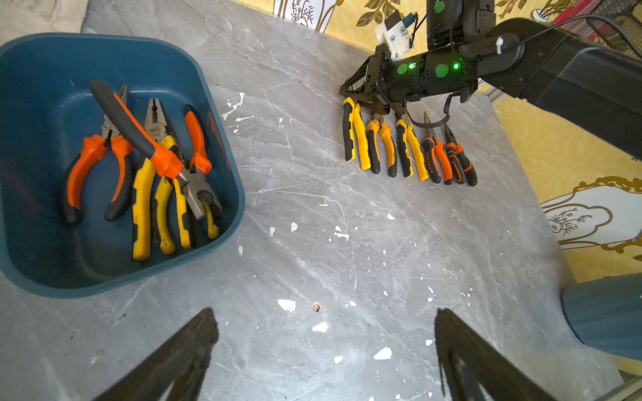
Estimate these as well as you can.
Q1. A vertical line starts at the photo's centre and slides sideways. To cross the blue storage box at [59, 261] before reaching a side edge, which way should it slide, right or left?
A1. left

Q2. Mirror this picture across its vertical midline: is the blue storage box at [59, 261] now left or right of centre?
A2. right

